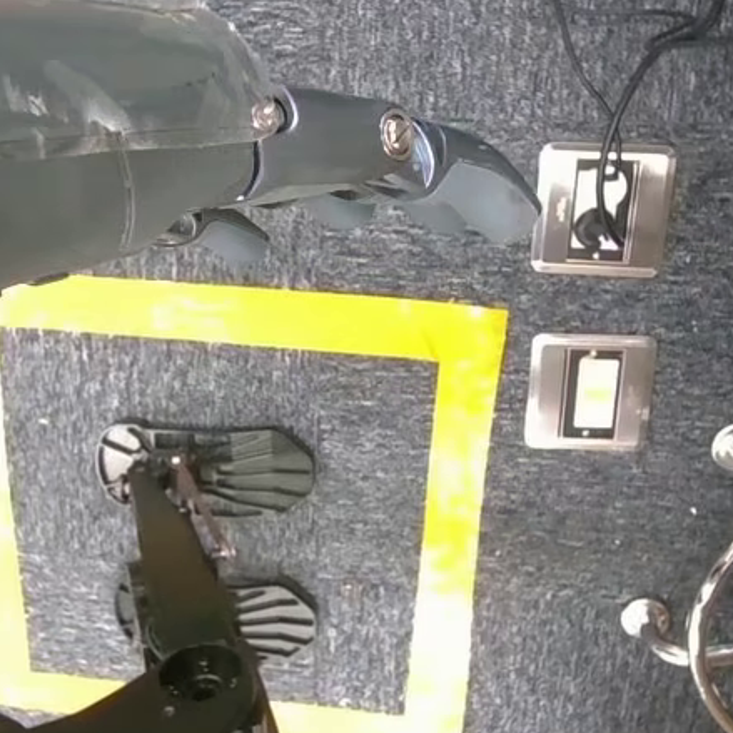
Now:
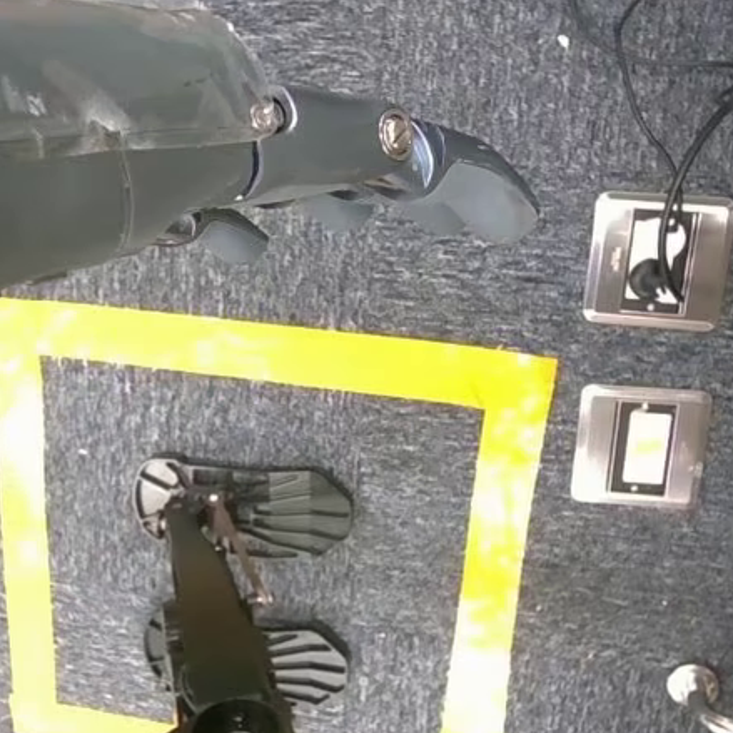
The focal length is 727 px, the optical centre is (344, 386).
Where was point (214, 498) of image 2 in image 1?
[177, 461]
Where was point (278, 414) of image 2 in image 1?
[236, 375]
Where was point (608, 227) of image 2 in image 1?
[553, 179]
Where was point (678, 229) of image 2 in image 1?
[619, 177]
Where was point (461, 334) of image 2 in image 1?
[413, 289]
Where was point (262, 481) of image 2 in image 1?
[224, 442]
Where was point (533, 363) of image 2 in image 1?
[485, 314]
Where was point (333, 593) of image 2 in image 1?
[298, 549]
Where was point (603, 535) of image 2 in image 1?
[557, 479]
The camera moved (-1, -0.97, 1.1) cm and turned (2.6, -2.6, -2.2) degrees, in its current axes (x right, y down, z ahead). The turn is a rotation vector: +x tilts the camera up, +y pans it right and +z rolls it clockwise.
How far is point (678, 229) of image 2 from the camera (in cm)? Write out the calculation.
Match in image 1: (619, 177)
Lens distortion: small
Without the rotation = (619, 177) rotated by (-2.6, 2.6, 2.2) degrees = (661, 220)
Shift in x = 661 − 678 = -17 px
Pixels from centre = 661 − 344 = 317 px
Depth = (focal length × move right − pixels from centre × move ahead) ÷ shift = (727 × (-1) − 317 × 1.1) ÷ (-17) = (-727 − 348.7) ÷ (-17) = -1075.7 ÷ (-17) = 63.3 cm
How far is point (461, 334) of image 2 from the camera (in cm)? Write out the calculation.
Match in image 1: (413, 289)
Lens distortion: small
Without the rotation = (413, 289) rotated by (-2.6, 2.6, 2.2) degrees = (449, 325)
Shift in x = 449 − 461 = -12 px
Pixels from centre = 449 − 344 = 105 px
Depth = (focal length × move right − pixels from centre × move ahead) ÷ shift = (727 × (-1) − 105 × 1.1) ÷ (-12) = (-727 − 115.5) ÷ (-12) = -842.5 ÷ (-12) = 70.2 cm
